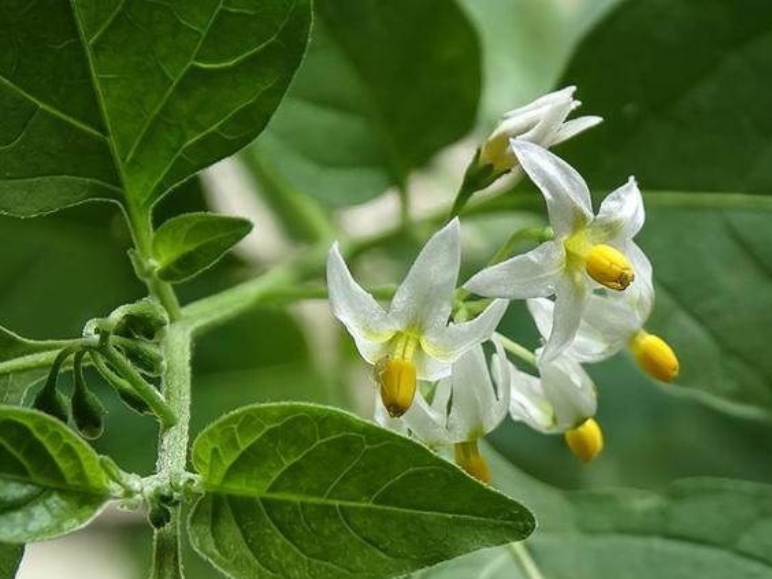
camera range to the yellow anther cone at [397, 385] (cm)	9.7
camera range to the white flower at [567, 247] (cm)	10.0
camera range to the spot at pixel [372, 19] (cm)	12.9
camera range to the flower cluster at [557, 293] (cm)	9.9
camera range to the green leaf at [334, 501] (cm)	9.3
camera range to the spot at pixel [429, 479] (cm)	9.0
